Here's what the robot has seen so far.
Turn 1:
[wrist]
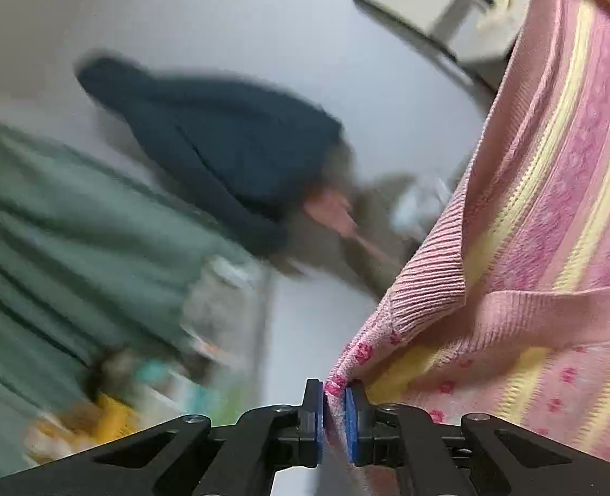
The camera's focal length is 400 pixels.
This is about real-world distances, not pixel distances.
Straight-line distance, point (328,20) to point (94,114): 0.95m.
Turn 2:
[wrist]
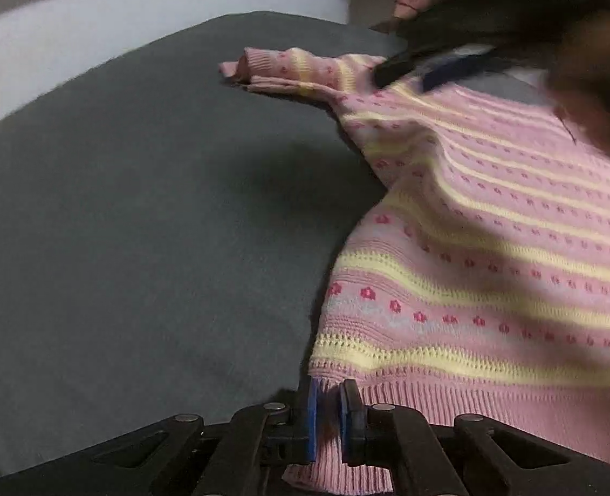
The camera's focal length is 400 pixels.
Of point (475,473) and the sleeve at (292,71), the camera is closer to point (475,473).
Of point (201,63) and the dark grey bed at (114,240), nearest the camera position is the dark grey bed at (114,240).
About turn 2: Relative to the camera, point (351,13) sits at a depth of 1.48m.
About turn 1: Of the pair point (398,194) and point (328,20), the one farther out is point (398,194).
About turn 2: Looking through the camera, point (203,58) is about 0.41m away.
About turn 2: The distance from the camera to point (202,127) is 0.28m.
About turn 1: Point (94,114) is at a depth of 1.36m.
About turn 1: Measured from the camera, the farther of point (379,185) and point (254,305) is point (379,185).
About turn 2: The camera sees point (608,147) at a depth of 0.17m.
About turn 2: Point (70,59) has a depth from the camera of 0.40m.
